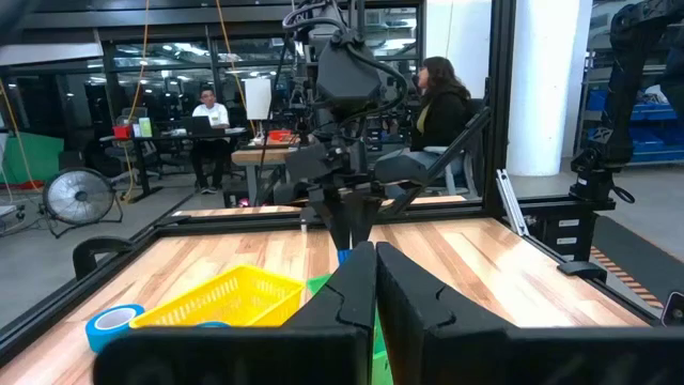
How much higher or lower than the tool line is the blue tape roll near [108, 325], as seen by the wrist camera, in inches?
Down: 8.7 in.
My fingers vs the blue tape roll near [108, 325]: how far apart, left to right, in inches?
Left: 11.2 in.
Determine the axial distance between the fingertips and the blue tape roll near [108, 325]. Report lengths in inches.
8.8 in.
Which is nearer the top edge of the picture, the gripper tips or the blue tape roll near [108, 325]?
The gripper tips.
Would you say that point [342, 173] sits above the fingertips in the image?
Yes.
